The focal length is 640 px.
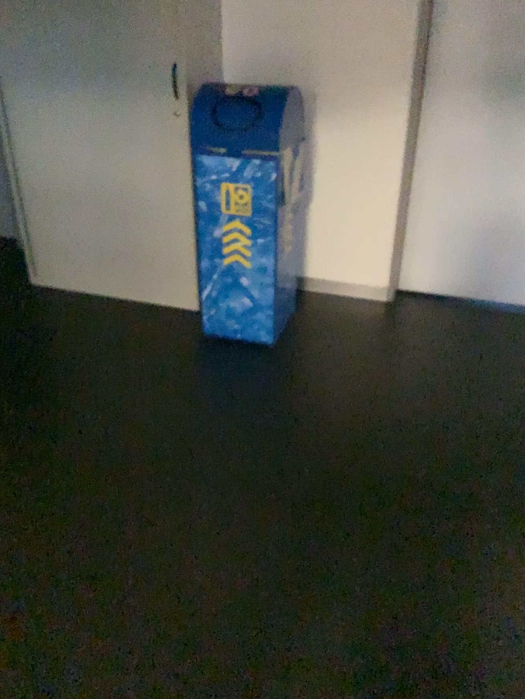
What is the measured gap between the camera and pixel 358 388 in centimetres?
264

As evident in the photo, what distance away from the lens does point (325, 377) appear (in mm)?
2719

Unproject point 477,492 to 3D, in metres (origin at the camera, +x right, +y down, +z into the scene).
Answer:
(0.70, 0.47, 2.11)

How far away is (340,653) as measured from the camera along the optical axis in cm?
162

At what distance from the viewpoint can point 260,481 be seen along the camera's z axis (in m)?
2.16

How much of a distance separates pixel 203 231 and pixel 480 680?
1994 mm

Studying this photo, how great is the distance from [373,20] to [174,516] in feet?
7.25

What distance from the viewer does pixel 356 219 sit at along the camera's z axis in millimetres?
3207

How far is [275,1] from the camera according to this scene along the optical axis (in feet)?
9.24

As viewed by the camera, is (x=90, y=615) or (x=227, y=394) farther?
(x=227, y=394)

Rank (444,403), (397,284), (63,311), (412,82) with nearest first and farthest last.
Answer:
(444,403)
(412,82)
(63,311)
(397,284)

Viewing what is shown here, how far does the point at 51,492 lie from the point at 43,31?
2006mm

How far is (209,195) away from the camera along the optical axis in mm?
2696

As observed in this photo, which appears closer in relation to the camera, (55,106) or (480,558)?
(480,558)

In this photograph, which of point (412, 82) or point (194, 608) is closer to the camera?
point (194, 608)

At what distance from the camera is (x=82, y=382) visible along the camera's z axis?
266 cm

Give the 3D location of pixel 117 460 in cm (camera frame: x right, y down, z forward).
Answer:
(-50, 38, 224)

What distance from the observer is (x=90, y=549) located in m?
1.89

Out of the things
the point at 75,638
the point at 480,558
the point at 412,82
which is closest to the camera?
the point at 75,638

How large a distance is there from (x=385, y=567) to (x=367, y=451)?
517mm

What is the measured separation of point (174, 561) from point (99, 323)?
1549 mm

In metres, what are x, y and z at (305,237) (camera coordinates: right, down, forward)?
(0.22, -0.59, 3.35)

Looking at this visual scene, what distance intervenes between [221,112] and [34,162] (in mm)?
1154
